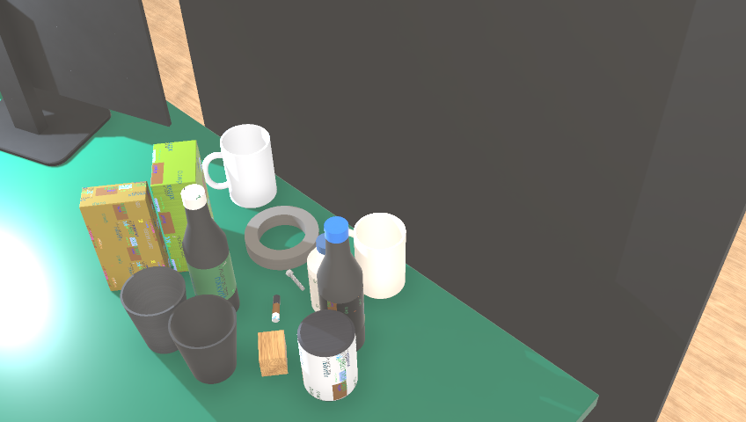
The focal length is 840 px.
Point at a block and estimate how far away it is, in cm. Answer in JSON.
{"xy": [272, 352], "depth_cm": 112.9}
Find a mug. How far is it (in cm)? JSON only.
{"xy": [380, 262], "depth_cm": 118.2}
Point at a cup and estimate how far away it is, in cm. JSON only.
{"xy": [206, 330], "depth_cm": 115.8}
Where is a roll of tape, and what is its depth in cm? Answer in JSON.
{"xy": [279, 219], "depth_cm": 134.0}
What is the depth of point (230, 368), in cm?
113.5
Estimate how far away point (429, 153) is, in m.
1.63
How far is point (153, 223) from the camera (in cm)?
118.2
